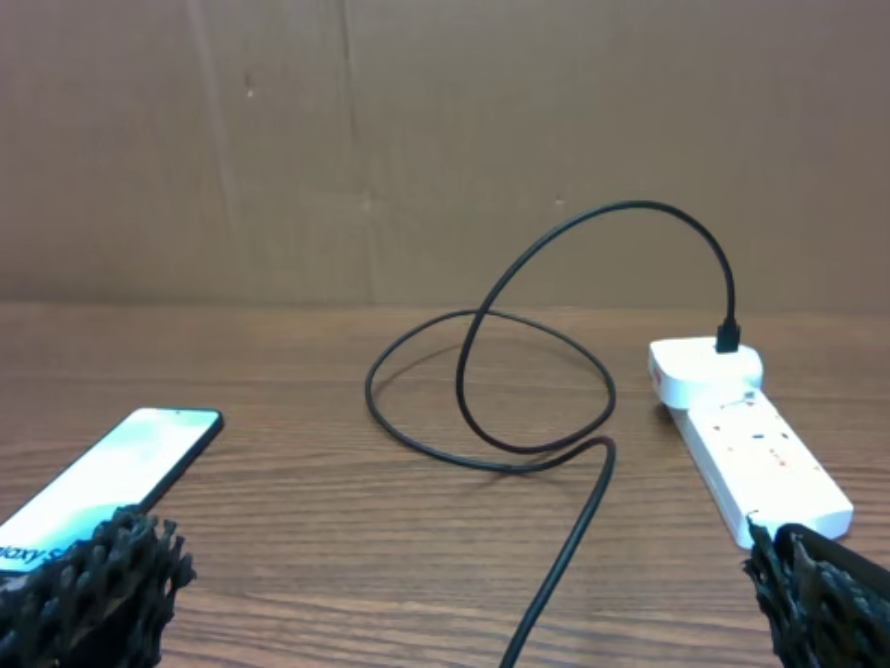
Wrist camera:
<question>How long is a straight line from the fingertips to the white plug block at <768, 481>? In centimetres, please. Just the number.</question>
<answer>29.9</answer>
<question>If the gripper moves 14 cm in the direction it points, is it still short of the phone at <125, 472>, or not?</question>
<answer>Yes.</answer>
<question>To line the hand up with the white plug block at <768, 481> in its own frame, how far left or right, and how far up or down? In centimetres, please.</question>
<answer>16.3 to the right and 14.7 down</answer>
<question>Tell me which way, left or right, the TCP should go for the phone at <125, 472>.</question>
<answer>left</answer>
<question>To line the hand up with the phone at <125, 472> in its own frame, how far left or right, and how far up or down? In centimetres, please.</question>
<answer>23.2 to the left and 17.4 down</answer>
